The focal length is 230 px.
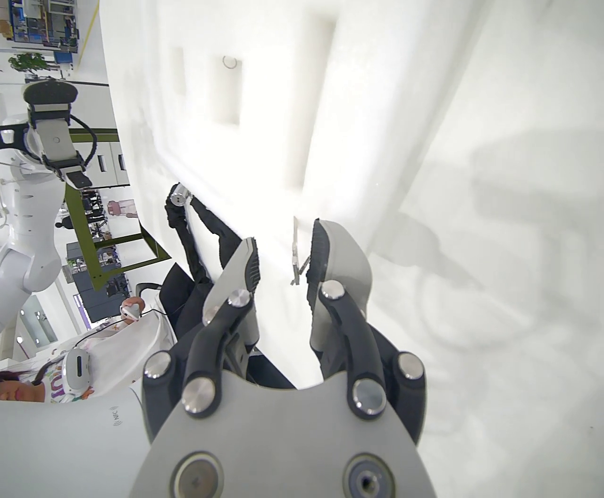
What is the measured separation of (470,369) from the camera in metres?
0.135

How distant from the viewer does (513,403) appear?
120mm

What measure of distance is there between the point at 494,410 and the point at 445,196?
140mm

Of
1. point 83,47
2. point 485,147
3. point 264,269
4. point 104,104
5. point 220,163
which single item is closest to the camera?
point 485,147

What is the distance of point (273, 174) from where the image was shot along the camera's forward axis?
0.164m

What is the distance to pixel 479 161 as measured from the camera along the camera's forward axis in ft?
0.332

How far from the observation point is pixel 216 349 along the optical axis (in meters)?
0.069

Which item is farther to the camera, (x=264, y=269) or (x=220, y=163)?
(x=264, y=269)

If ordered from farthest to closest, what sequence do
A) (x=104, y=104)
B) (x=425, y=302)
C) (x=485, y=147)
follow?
(x=104, y=104)
(x=425, y=302)
(x=485, y=147)

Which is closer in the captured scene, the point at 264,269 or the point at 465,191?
the point at 465,191

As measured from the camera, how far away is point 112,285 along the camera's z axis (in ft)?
17.505

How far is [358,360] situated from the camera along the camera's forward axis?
0.211 feet

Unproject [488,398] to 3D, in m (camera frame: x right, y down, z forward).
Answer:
(0.124, 0.099, 0.130)

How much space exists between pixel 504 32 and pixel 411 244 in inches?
4.25

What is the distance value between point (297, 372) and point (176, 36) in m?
0.397

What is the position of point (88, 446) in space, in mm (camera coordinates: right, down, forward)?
(-308, 310, 304)

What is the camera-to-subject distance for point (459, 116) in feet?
0.331

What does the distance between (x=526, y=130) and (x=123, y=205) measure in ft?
4.833

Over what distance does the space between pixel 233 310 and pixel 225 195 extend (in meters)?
0.158

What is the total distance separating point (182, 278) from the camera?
89.0 centimetres

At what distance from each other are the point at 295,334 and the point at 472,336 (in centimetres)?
18.6

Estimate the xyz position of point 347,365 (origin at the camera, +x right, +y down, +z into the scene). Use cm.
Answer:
(1.6, 3.6, 6.4)
